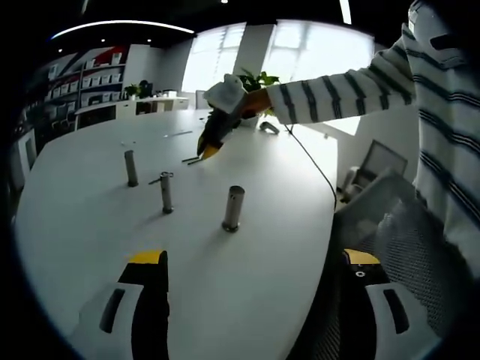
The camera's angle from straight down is 60 deg.
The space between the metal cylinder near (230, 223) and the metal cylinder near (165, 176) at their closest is 3.1 inches.
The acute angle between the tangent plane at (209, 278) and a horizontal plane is 0 deg.
